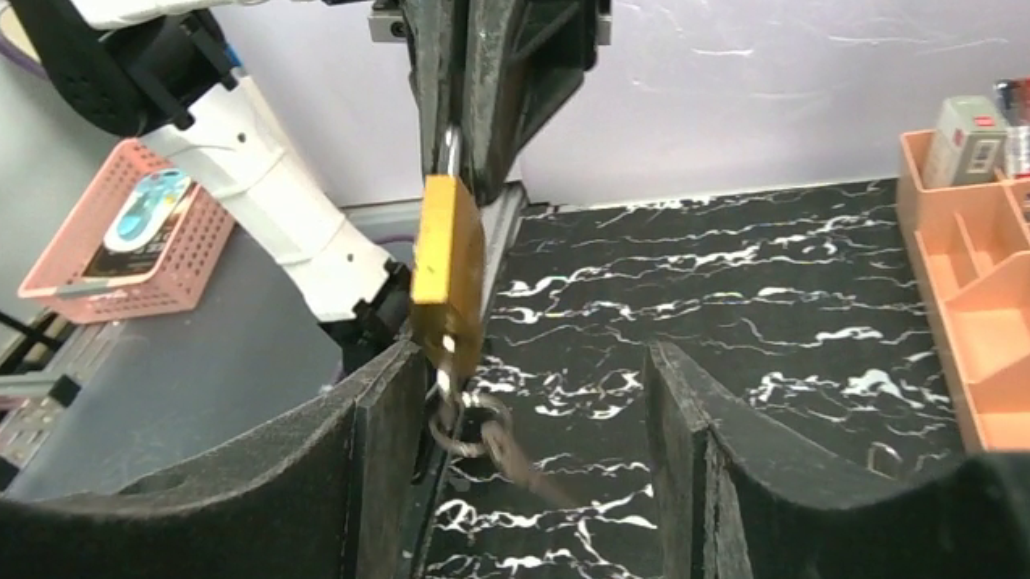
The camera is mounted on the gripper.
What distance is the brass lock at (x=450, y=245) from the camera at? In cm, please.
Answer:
Estimated at 14.2 centimeters.
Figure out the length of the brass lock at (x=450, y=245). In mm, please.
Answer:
It's 41 millimeters long.
